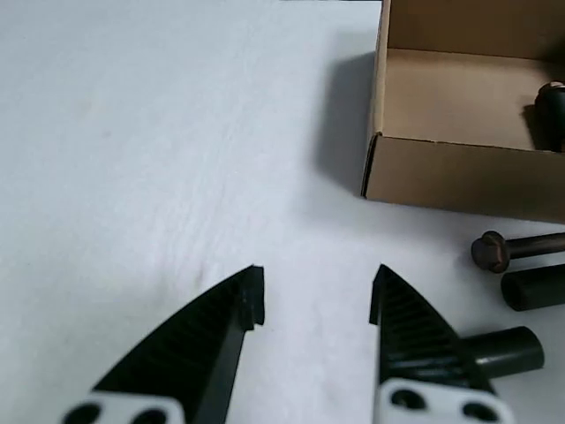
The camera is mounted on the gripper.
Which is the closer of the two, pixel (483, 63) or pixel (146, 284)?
Pixel (146, 284).
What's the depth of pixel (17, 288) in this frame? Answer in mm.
Approx. 210 millimetres.
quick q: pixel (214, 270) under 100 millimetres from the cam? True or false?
False.
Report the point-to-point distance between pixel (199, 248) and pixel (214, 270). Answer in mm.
Approx. 17 millimetres.
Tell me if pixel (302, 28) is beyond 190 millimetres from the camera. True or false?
True.
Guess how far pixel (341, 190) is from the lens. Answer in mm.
Approx. 238 millimetres.
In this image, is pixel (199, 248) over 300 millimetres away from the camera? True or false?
False.
